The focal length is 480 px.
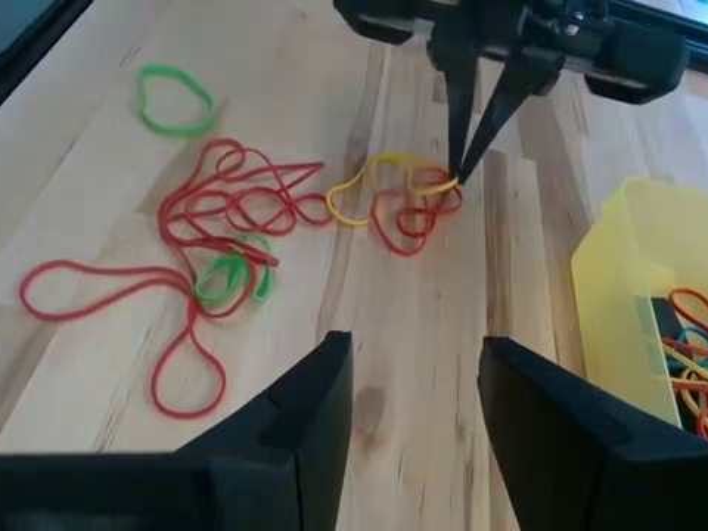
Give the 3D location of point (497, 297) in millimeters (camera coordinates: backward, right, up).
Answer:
(-294, 90, -20)

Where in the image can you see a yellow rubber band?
(394,158)

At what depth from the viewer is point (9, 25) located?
337 mm

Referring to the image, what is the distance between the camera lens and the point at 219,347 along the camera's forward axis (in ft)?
0.80

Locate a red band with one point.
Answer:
(410, 223)

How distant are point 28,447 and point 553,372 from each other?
8.59 inches

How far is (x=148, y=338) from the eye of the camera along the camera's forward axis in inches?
9.41

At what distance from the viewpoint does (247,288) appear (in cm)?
24.9

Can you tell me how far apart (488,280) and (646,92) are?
0.14m

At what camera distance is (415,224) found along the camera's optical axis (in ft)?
1.02

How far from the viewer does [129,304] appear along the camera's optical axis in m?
0.25

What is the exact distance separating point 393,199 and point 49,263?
0.655ft

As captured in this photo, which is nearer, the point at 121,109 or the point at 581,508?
the point at 581,508

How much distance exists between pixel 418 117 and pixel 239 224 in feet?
0.57

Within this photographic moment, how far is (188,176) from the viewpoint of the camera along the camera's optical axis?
299 millimetres

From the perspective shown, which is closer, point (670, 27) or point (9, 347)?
point (9, 347)

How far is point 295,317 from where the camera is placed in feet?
0.85

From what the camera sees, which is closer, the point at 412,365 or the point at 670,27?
the point at 412,365

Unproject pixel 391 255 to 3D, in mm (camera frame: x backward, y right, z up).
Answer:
(-295, 24, 6)
